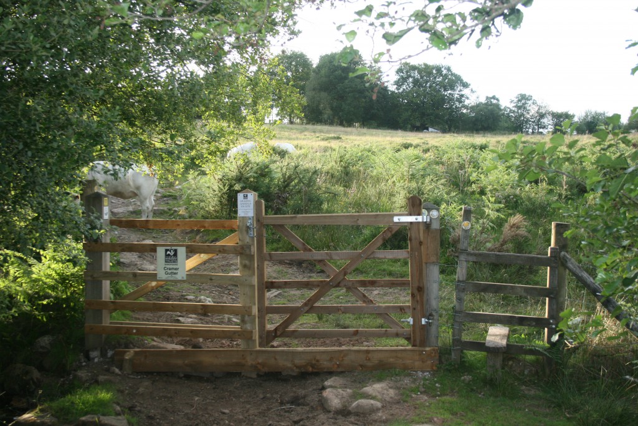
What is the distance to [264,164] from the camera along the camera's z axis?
13438mm

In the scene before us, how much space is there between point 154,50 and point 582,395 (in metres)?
5.96

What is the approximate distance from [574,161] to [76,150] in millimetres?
3991

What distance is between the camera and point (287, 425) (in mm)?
5129

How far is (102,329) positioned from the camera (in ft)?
20.9

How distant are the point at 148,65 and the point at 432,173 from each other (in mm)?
9608

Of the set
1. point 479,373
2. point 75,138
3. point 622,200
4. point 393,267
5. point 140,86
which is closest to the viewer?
point 622,200

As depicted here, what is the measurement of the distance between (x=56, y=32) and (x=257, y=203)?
8.27ft

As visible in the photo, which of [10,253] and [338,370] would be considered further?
[338,370]

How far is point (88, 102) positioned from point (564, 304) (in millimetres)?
5476

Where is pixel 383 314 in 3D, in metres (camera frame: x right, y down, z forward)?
(0.72, 1.13, 6.24)

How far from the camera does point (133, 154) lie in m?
5.88

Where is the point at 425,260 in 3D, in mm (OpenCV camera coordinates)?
(1138, 507, 5965)

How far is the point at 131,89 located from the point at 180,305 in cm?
283

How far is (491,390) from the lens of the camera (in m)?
5.59

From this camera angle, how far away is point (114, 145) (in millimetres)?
5375

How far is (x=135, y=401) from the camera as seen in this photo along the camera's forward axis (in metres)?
5.66

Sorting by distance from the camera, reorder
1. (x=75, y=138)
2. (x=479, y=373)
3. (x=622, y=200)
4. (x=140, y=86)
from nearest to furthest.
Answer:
1. (x=622, y=200)
2. (x=75, y=138)
3. (x=479, y=373)
4. (x=140, y=86)

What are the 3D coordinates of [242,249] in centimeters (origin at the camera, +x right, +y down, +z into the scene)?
(-82, 39, 598)

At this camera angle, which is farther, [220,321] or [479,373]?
[220,321]

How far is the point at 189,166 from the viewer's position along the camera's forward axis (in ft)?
24.1

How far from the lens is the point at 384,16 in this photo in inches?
113

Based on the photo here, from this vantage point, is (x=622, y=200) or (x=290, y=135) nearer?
(x=622, y=200)
